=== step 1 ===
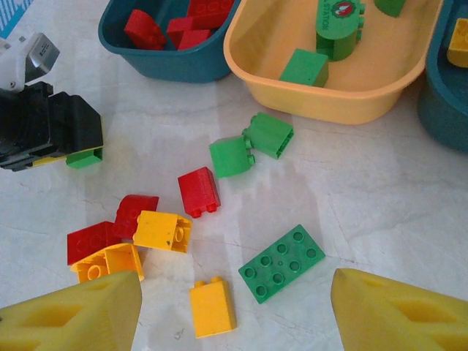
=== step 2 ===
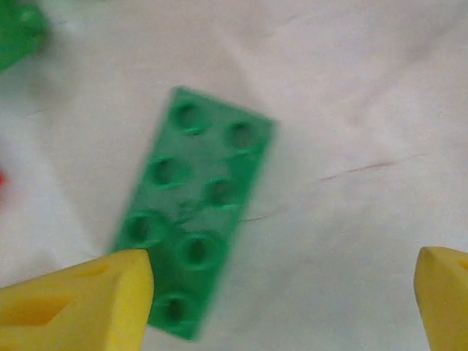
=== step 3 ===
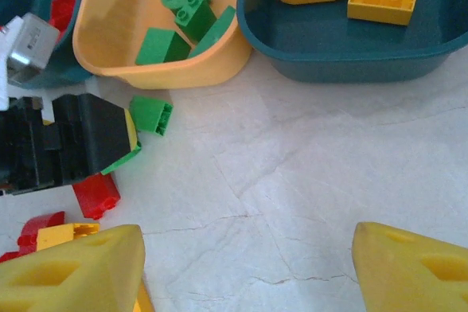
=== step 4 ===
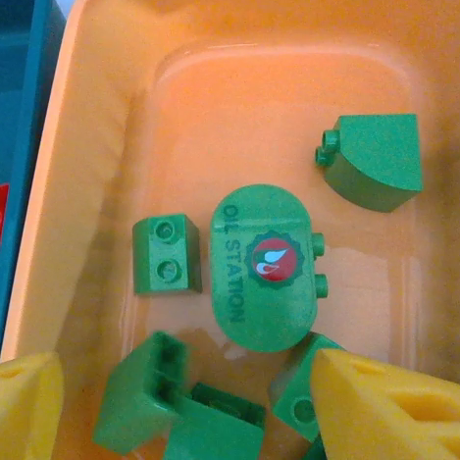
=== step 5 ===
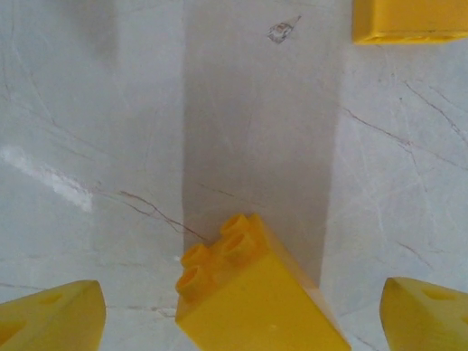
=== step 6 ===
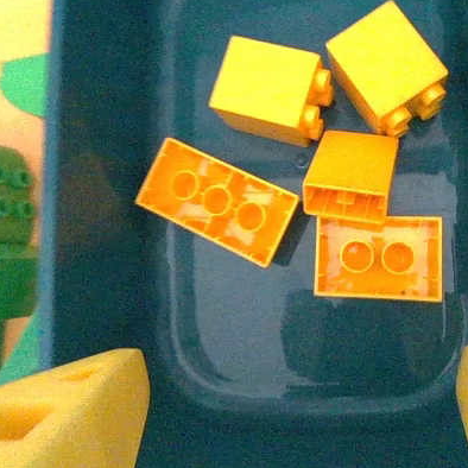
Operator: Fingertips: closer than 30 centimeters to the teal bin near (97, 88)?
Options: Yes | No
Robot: Yes
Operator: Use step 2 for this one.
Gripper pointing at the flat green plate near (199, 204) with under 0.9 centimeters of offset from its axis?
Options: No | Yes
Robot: No
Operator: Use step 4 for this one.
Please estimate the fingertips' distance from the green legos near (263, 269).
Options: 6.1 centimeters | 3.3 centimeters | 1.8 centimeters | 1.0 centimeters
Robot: 6.1 centimeters
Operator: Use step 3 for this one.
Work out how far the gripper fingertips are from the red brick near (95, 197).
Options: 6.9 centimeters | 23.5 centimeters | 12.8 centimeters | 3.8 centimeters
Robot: 23.5 centimeters
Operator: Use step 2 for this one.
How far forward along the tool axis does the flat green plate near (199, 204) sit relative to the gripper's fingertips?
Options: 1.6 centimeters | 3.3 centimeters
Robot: 1.6 centimeters
